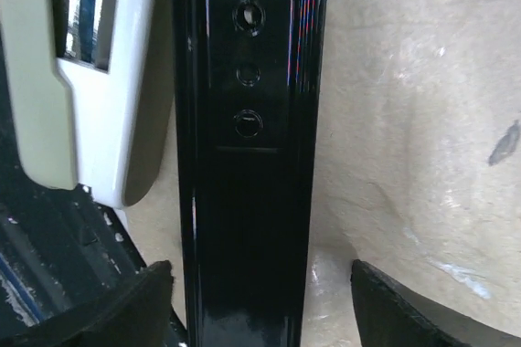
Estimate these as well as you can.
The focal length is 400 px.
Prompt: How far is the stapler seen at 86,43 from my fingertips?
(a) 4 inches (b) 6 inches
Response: a

